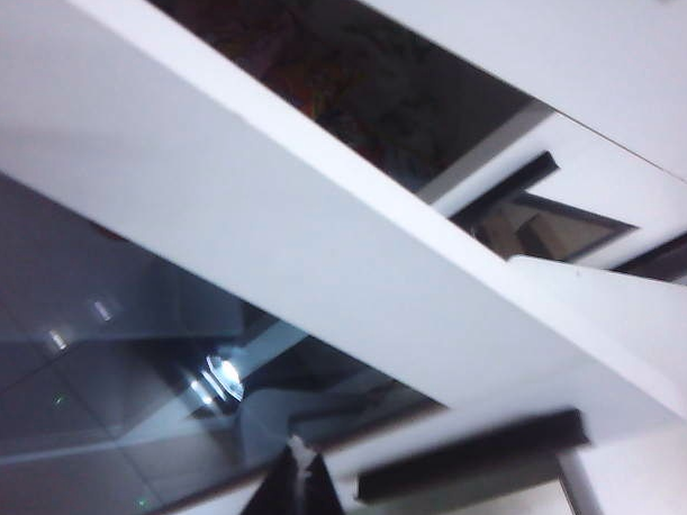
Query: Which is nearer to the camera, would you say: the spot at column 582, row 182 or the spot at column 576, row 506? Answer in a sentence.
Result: From the camera's viewpoint, the closer of the spot at column 582, row 182 and the spot at column 576, row 506 is the spot at column 576, row 506.
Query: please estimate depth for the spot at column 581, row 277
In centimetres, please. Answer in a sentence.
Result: The camera sees the spot at column 581, row 277 at a depth of 50.8 cm.
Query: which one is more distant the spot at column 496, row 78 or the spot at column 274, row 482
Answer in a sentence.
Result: Checking the spot at column 496, row 78 against the spot at column 274, row 482, the farther from the camera turns out to be the spot at column 496, row 78.
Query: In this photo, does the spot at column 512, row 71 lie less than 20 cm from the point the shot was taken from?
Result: Nope
